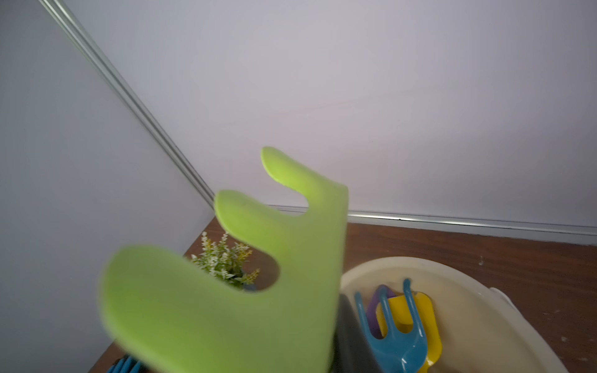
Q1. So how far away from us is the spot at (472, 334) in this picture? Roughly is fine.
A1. 9 inches

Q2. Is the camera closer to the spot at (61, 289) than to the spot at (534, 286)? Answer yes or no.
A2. No

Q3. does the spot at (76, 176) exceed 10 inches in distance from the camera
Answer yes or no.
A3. Yes

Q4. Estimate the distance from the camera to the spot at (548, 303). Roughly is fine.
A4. 13 inches

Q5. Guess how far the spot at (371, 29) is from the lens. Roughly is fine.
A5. 12 inches

